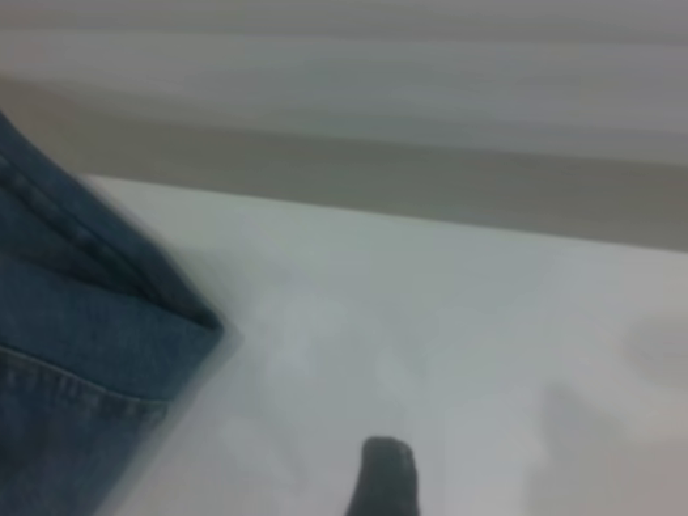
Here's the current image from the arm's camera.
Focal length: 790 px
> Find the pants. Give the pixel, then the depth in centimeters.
(29, 417), 43.2 centimetres
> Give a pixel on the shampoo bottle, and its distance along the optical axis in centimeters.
can't see any shampoo bottle
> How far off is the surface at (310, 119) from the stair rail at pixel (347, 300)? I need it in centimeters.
no stair rail in view
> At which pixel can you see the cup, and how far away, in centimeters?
no cup in this image
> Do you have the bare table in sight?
yes
